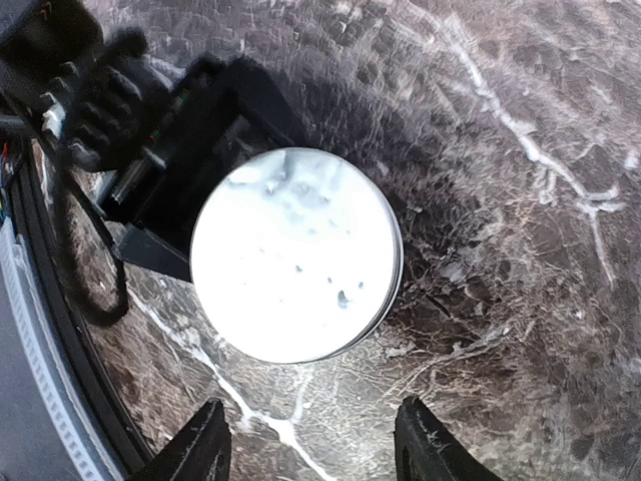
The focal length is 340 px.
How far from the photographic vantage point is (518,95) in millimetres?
168

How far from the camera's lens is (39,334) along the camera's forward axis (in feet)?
0.880

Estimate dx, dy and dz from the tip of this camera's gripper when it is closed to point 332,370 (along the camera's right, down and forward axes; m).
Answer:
(0.011, 0.019, 0.087)

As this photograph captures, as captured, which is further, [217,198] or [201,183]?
[201,183]

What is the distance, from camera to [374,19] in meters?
0.205

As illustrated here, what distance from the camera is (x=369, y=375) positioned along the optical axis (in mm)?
174

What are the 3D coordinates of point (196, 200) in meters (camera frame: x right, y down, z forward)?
(-0.071, -0.025, 0.204)

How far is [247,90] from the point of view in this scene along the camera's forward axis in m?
0.151

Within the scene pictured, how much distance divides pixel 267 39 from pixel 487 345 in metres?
0.253

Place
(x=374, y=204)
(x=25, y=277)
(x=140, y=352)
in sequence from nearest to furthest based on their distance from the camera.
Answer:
(x=374, y=204)
(x=140, y=352)
(x=25, y=277)

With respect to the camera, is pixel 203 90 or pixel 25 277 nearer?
pixel 203 90

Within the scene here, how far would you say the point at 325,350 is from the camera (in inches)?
4.54

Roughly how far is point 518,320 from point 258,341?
5.17 inches

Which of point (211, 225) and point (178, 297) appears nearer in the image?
point (211, 225)

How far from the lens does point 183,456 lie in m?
0.062

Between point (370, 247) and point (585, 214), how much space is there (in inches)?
5.39

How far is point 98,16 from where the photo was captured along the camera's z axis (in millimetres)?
338

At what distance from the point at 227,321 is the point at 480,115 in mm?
174

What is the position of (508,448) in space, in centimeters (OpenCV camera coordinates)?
(10.8, 11.3, 14.3)

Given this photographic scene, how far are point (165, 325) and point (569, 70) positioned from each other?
0.321 m

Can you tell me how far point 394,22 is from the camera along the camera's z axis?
20.0cm

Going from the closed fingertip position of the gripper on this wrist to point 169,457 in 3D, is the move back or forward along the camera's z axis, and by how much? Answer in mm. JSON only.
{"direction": "back", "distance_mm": 33}

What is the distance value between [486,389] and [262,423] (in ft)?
0.428

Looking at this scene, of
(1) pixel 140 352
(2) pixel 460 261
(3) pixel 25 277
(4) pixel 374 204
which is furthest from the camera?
(3) pixel 25 277

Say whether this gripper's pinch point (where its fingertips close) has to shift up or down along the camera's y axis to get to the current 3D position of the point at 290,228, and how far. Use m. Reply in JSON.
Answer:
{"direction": "up", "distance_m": 0.056}

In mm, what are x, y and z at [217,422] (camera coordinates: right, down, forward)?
(-26, 51, 85)

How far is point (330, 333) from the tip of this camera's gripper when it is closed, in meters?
0.031
